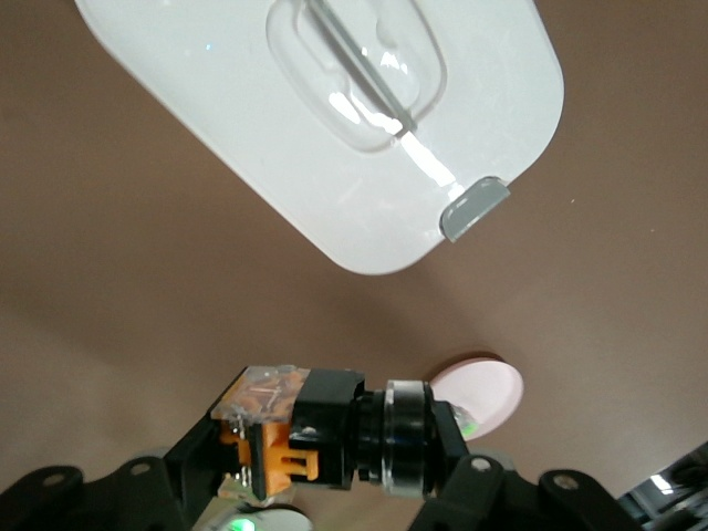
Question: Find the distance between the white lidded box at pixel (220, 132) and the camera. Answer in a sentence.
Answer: The depth is 29.4 centimeters.

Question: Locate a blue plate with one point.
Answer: I don't see any blue plate in this image.

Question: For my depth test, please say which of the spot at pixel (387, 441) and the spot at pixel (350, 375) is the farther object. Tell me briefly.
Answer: the spot at pixel (350, 375)

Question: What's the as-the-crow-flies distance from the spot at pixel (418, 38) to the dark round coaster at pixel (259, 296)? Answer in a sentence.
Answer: I can't tell, because I don't see any dark round coaster.

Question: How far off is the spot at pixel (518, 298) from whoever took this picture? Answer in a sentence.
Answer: I'd estimate 64.2 centimeters.

